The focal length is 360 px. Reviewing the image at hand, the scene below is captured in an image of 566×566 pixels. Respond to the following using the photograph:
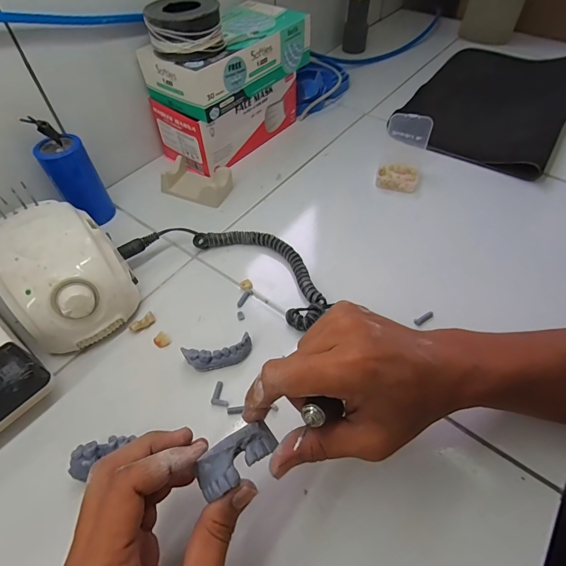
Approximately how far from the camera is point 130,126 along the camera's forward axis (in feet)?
1.598

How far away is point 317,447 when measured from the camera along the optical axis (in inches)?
8.76

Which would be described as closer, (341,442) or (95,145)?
(341,442)

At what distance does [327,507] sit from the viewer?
0.279 metres

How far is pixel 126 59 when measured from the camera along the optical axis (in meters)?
0.435

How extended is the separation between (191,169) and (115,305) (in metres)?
0.246

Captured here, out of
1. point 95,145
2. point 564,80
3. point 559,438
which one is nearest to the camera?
point 559,438

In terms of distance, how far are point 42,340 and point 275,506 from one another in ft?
0.820

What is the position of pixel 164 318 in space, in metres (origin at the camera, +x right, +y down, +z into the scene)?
(-0.125, 0.038, 0.378)

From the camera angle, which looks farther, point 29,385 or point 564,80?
point 564,80

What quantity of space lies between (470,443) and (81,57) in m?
0.552

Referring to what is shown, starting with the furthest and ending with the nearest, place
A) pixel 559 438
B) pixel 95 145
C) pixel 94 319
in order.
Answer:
pixel 95 145 > pixel 94 319 > pixel 559 438

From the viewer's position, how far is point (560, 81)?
601 millimetres

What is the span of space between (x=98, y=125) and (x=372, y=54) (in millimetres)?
593

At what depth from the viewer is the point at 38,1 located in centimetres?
72.1

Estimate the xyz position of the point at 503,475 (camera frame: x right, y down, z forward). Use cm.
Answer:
(17.4, 15.2, 28.5)

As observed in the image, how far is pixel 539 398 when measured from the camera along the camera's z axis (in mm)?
254

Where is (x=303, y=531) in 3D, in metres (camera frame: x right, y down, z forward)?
(0.015, 0.185, 0.268)

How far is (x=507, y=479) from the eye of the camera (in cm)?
28.3

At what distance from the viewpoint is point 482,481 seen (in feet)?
0.932

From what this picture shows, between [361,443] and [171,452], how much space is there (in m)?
0.116

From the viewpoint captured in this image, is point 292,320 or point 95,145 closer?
point 292,320

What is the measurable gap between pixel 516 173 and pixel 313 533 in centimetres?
50.1
